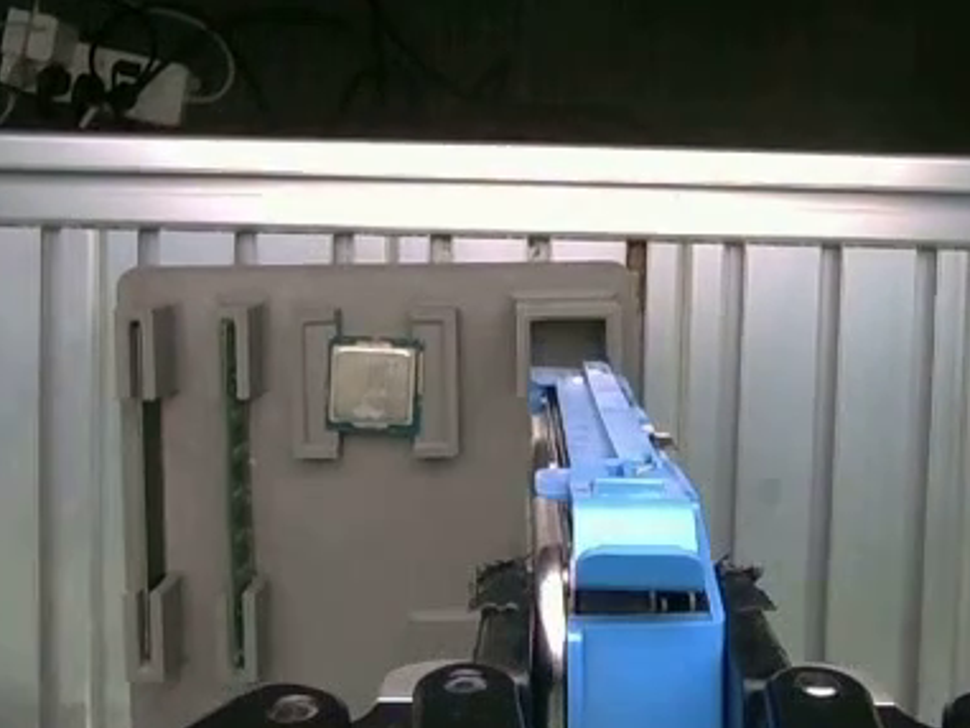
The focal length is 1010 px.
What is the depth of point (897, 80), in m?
1.232
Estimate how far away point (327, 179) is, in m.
0.409
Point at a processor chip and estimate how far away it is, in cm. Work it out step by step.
Pixel: (375, 372)
Endpoints: (329, 386), (418, 386)
Size in pixels = 418 - 329 = 89 px
Actual size ≈ 3.5 cm
Distance from the camera = focal length × actual size / size in pixels = 1010 × 3.5 / 89 = 39.7 cm
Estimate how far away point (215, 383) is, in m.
0.401
